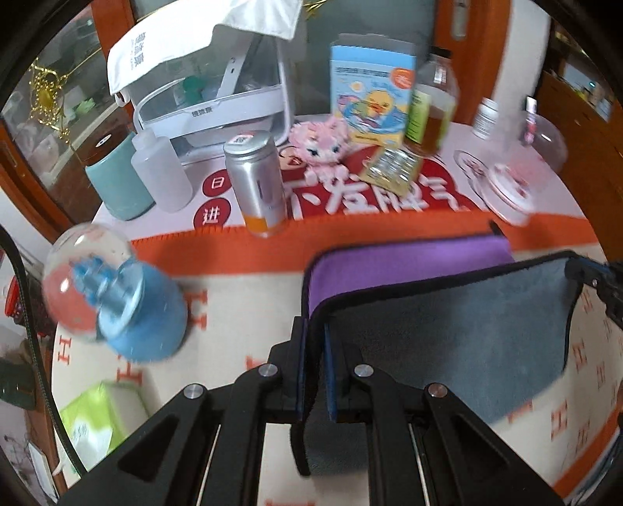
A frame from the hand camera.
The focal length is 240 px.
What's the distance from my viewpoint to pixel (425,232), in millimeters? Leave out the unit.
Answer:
274
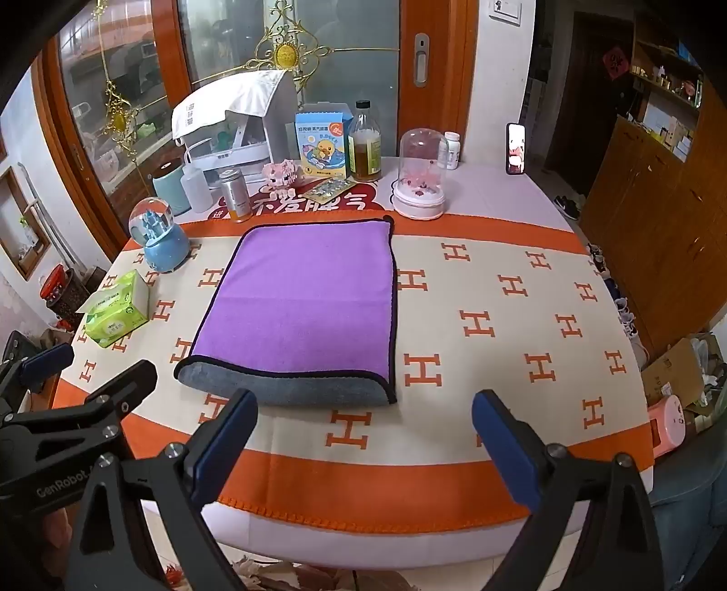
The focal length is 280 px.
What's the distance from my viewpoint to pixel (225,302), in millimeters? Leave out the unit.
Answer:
407
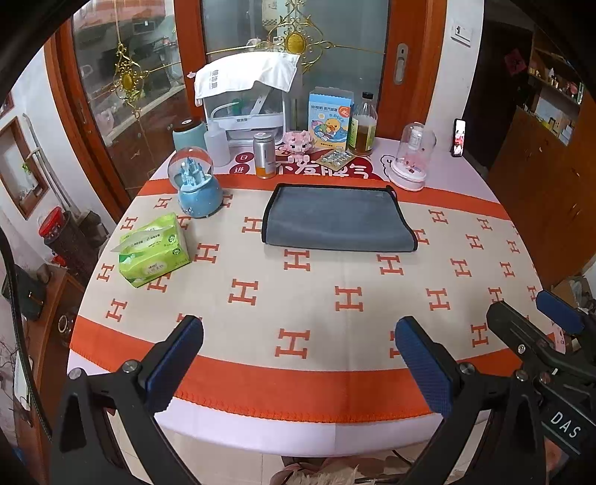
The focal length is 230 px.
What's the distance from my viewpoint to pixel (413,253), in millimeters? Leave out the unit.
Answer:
423
